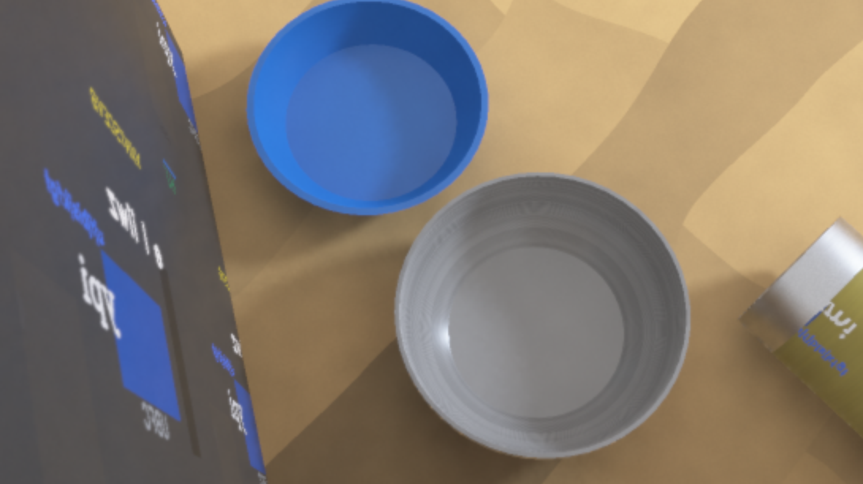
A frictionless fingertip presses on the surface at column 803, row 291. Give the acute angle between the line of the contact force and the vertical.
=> 30°
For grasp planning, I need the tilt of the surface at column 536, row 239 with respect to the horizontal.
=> 33°
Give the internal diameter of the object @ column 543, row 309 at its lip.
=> 8.9 cm
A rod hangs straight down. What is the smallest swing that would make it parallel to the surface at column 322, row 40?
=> 32°
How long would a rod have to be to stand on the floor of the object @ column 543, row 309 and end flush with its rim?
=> 2.6 cm
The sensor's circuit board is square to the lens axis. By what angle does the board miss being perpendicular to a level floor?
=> 71°
